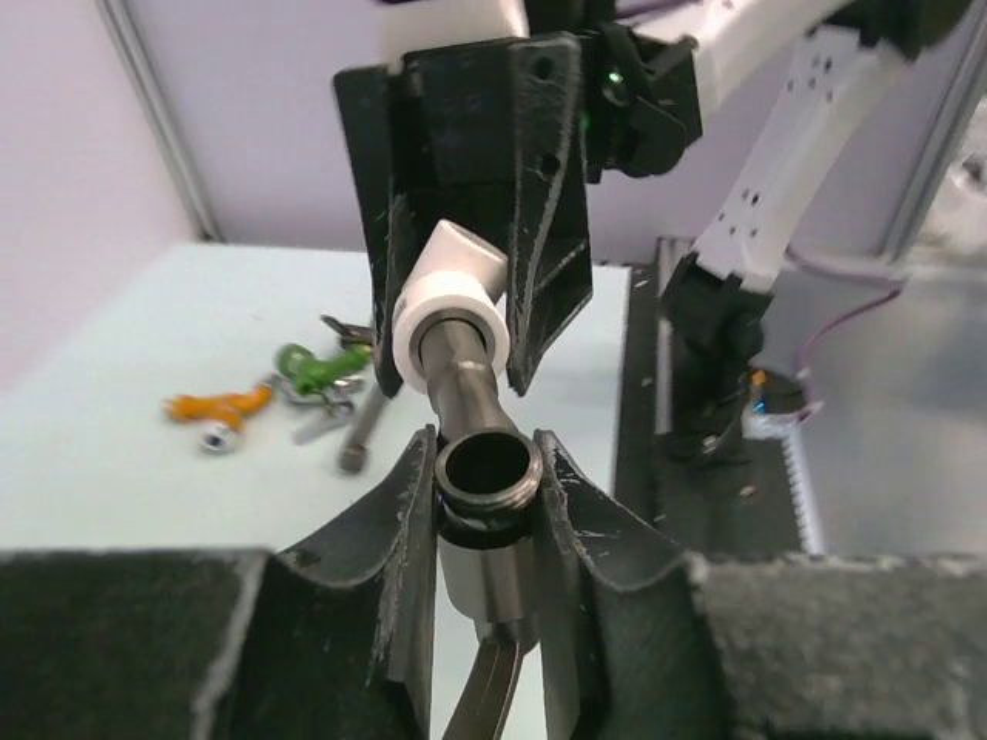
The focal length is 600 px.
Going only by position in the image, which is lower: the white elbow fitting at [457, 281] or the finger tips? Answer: the finger tips
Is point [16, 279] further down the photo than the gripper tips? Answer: no
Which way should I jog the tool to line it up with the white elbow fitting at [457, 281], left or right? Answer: left
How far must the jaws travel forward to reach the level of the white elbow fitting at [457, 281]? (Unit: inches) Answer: 2.5 in
